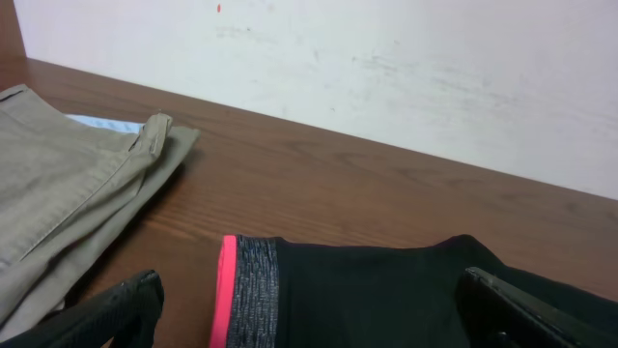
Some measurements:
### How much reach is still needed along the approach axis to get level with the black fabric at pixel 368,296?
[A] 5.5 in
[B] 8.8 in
[A] 5.5 in

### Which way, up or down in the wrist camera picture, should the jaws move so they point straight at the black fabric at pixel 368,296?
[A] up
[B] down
[B] down

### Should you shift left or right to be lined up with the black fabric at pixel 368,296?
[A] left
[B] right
[B] right

